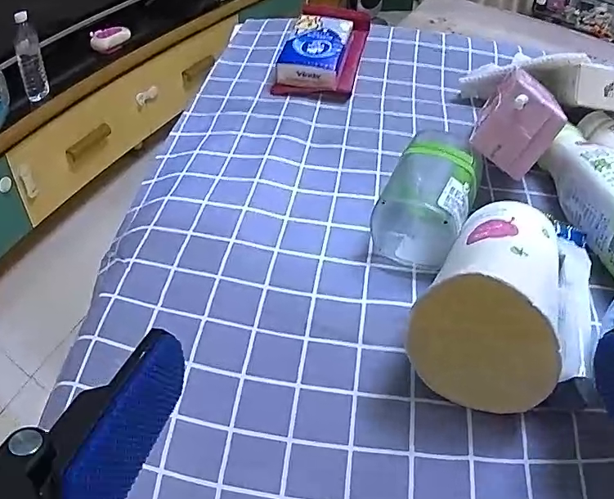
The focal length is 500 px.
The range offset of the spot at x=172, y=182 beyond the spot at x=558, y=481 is 14.7cm.
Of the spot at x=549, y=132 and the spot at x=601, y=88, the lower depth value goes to the spot at x=549, y=132.
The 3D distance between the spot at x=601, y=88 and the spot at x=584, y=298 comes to 17.9cm.
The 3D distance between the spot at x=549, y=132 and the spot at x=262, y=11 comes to 178.5cm.
